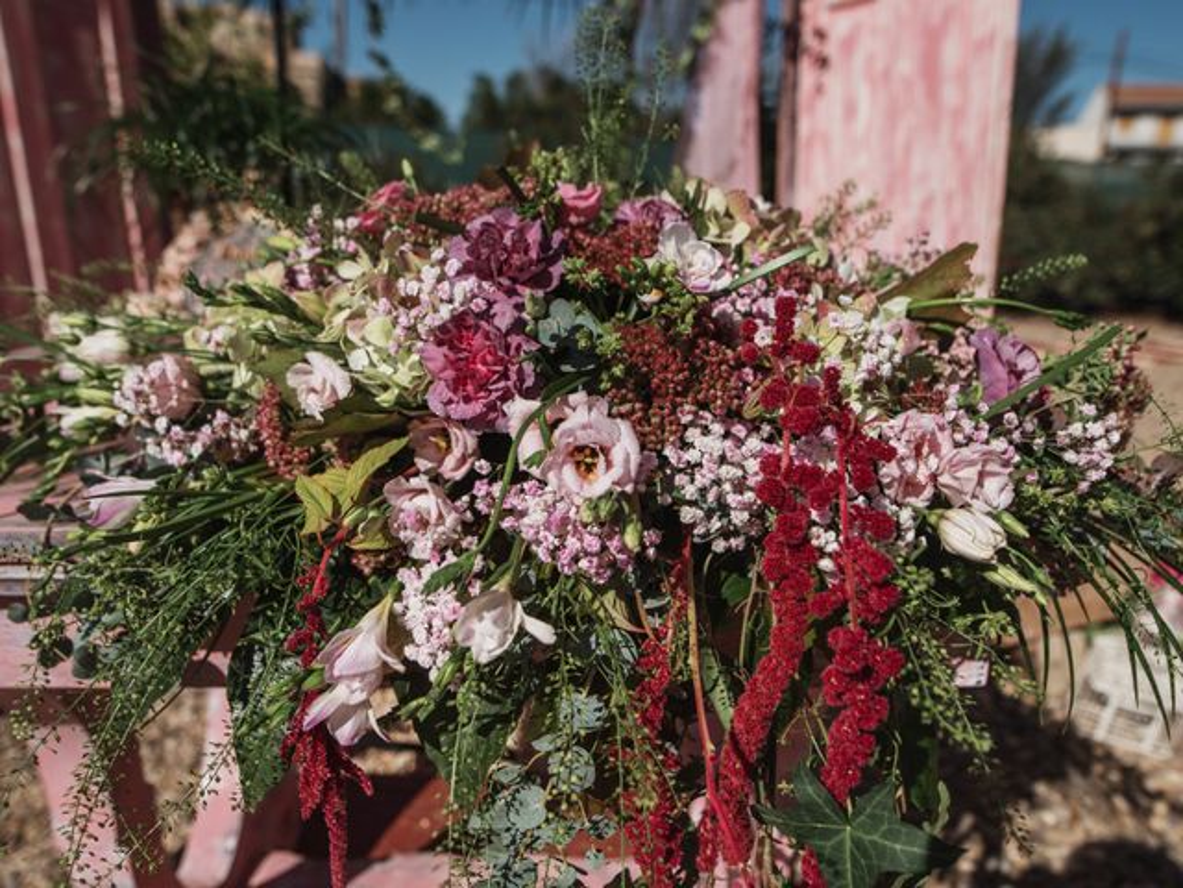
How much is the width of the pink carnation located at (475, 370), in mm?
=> 66 millimeters
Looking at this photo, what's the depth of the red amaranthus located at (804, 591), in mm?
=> 607 millimeters
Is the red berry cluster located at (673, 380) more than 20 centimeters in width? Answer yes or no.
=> no
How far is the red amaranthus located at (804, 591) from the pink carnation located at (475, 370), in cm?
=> 22.3 centimeters
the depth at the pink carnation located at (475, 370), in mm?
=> 675 millimeters
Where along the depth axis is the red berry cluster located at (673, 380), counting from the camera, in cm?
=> 68.0 centimeters
